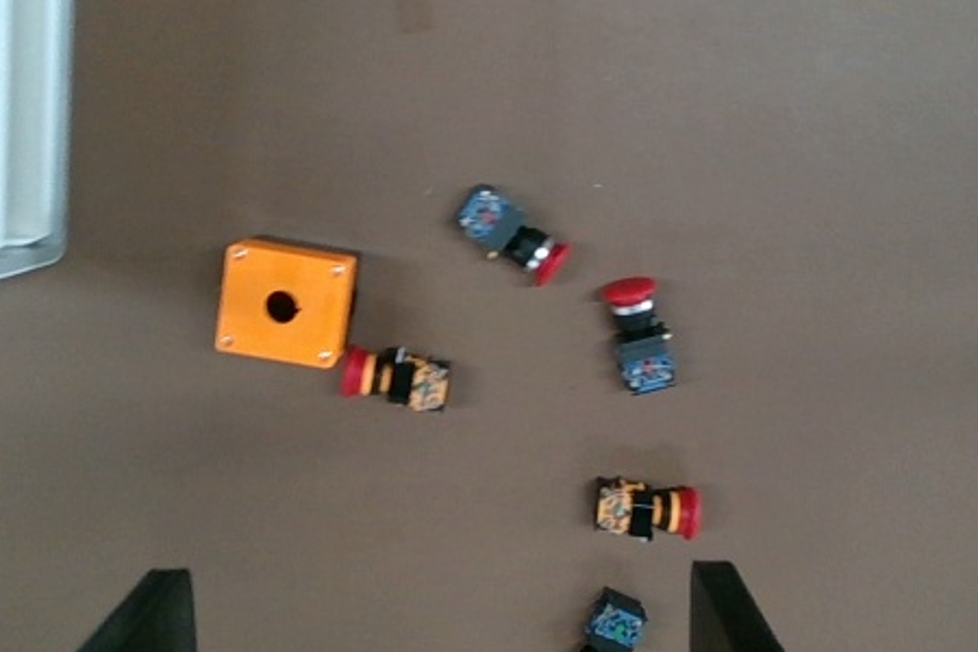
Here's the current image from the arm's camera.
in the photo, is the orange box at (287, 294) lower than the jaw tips No
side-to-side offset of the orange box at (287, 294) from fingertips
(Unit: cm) Left 12.9 centimetres
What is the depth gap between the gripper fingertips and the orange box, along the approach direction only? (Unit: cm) About 39.0 centimetres
